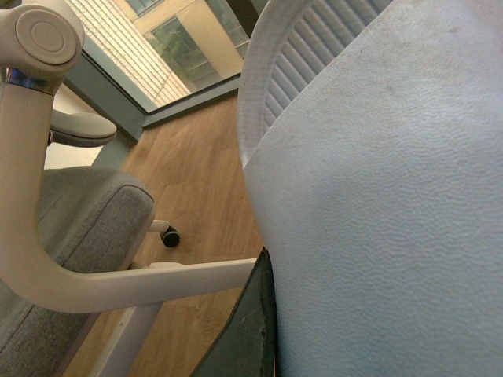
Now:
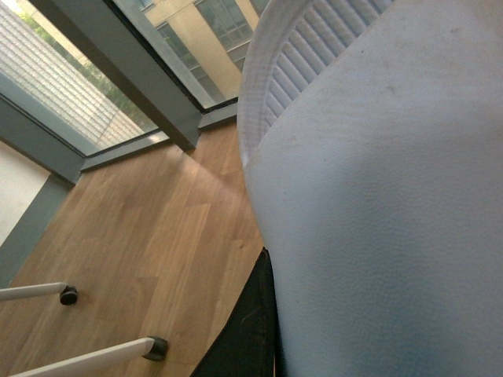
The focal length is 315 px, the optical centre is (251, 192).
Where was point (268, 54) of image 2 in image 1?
moved
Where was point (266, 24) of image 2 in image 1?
moved
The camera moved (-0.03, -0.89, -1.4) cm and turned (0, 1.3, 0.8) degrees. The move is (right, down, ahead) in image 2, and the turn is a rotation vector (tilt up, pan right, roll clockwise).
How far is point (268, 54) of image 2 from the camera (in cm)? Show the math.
Match in image 1: it moved, so can't triangulate
Depth by eye ~ 9.7 cm
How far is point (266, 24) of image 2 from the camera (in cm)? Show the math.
Match in image 1: it moved, so can't triangulate
Depth by eye ~ 9.4 cm
